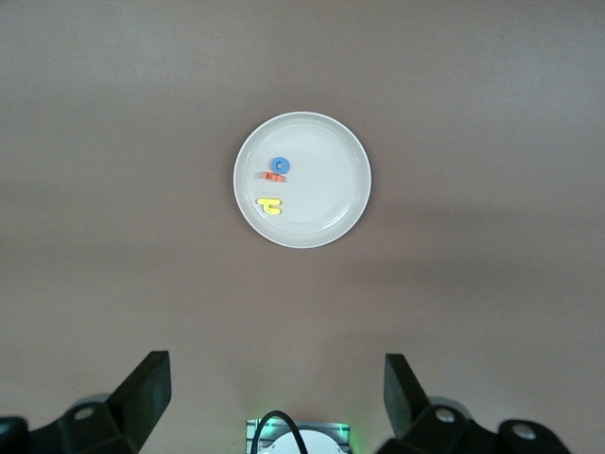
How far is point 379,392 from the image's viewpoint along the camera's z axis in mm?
667

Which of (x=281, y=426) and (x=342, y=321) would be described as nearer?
(x=342, y=321)

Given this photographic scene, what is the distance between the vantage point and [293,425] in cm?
68.3

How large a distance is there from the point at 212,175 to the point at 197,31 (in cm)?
19.6

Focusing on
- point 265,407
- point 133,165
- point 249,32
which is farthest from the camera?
point 265,407

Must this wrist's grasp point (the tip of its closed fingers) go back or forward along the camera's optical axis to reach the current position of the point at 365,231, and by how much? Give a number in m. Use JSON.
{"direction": "forward", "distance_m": 0.412}

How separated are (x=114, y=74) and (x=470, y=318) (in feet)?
2.201

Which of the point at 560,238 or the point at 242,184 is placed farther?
the point at 560,238

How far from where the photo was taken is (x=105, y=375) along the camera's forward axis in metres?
0.659

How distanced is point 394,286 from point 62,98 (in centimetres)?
57.5

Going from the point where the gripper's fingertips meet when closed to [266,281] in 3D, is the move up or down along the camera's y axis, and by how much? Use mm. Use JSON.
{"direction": "down", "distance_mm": 27}

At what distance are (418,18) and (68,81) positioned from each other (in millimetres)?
493

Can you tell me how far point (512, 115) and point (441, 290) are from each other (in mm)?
287

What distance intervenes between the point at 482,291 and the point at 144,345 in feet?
1.930

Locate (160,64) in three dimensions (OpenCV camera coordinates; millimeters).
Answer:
(-201, -228, 505)

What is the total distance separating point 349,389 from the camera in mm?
664

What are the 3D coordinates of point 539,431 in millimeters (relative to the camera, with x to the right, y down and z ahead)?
(61, 53, 94)

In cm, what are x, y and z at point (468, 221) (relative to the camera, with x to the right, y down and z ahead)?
(25.6, -1.0, 57.0)

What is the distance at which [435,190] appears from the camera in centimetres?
55.6

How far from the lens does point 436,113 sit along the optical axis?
52.3cm

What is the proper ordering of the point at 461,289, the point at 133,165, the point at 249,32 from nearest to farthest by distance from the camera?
1. the point at 249,32
2. the point at 133,165
3. the point at 461,289

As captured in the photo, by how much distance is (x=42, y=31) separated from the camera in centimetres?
49.4

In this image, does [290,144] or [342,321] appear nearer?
[290,144]

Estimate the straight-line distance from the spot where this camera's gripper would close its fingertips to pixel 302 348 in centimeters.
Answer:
49.9

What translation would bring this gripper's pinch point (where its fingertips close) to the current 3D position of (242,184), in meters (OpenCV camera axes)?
(-0.081, -0.124, 0.374)

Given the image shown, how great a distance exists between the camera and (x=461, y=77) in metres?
0.508

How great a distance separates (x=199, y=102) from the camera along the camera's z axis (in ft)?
1.705
